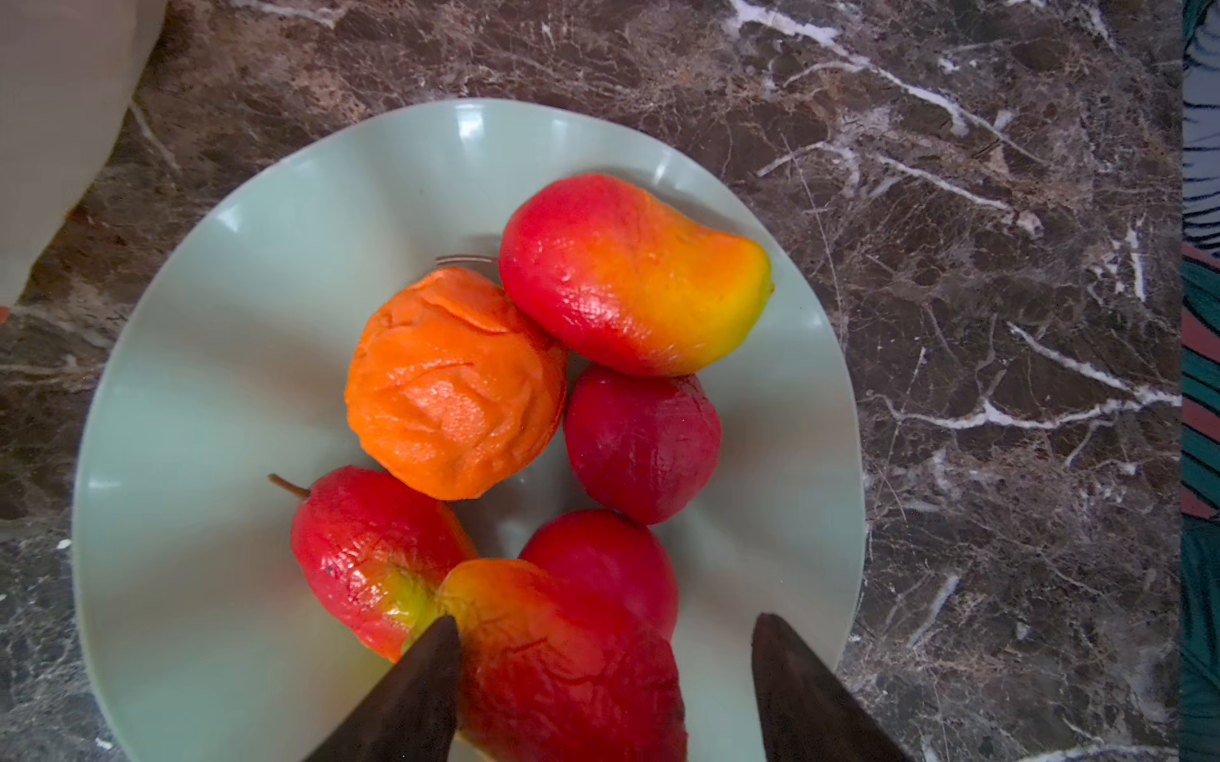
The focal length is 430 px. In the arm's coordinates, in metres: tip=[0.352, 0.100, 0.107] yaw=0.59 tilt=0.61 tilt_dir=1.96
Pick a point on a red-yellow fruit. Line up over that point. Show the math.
Red-yellow fruit: at (561, 660)
Where the gripper would land: (607, 634)
Offset right in the picture ≈ -0.011 m
Offset up in the picture ≈ 0.000 m
Picture right, in the arm's axes = (cos(yaw), sin(yaw)) = (cos(0.59), sin(0.59)) = (0.831, 0.556)
Picture up, in the arm's axes = (-sin(yaw), cos(yaw)) = (-0.556, 0.831)
Move = offset right * picture right + offset up * picture up = -0.011 * (0.831, 0.556) + 0.000 * (-0.556, 0.831) = (-0.009, -0.006) m
Target = tip + move = (0.352, 0.100) + (-0.009, -0.006) = (0.343, 0.094) m
Length of the move = sqrt((-0.009)^2 + (-0.006)^2) = 0.011 m
Already lined up (within 0.02 m)? 0.011 < 0.02, so yes
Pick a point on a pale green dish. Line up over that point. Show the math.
Pale green dish: at (197, 395)
Where the gripper would land: (607, 634)
Offset right in the picture ≈ -0.117 m
Offset up in the picture ≈ 0.052 m
Picture right, in the arm's axes = (cos(yaw), sin(yaw)) = (cos(0.59), sin(0.59)) = (0.831, 0.556)
Picture up, in the arm's axes = (-sin(yaw), cos(yaw)) = (-0.556, 0.831)
Move = offset right * picture right + offset up * picture up = -0.117 * (0.831, 0.556) + 0.052 * (-0.556, 0.831) = (-0.126, -0.022) m
Target = tip + move = (0.352, 0.100) + (-0.126, -0.022) = (0.226, 0.078) m
Length of the move = sqrt((-0.126)^2 + (-0.022)^2) = 0.128 m
Already lined up (within 0.02 m)? 0.128 >= 0.02, so no
